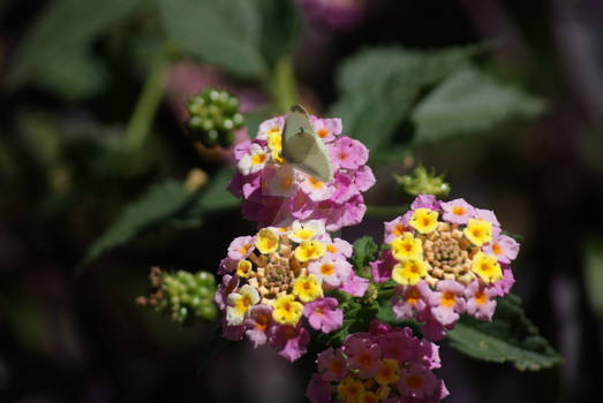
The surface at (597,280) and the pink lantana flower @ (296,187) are 20 cm apart.
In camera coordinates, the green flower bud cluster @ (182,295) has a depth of 22 cm.
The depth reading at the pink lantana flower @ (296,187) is 19 cm.
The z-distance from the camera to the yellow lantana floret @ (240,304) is 18 cm.
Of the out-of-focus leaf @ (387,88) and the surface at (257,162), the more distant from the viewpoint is the out-of-focus leaf @ (387,88).
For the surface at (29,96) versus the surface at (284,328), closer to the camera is the surface at (284,328).
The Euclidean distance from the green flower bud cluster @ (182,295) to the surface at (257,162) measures 4 cm.
